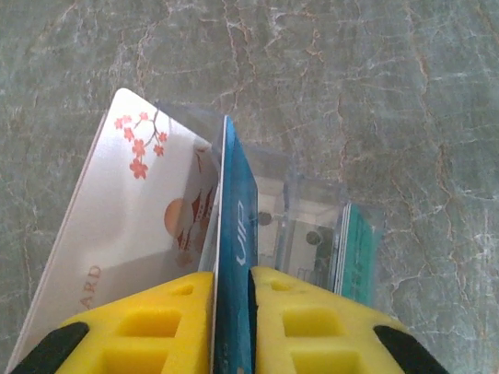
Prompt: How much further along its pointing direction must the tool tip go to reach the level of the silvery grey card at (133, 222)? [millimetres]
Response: 15

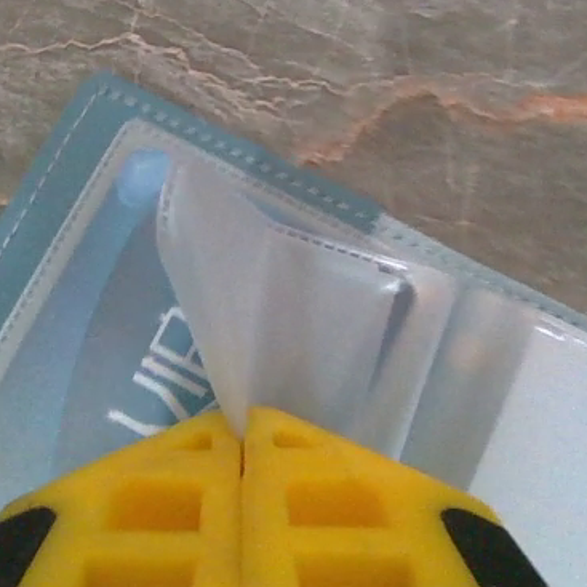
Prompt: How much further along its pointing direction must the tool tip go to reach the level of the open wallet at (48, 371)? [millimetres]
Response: 15

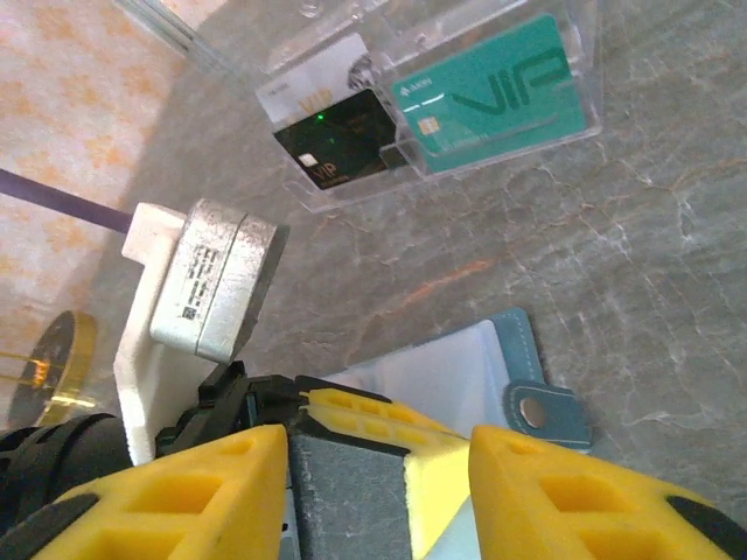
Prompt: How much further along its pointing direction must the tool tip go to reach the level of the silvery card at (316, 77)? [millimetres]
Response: 226

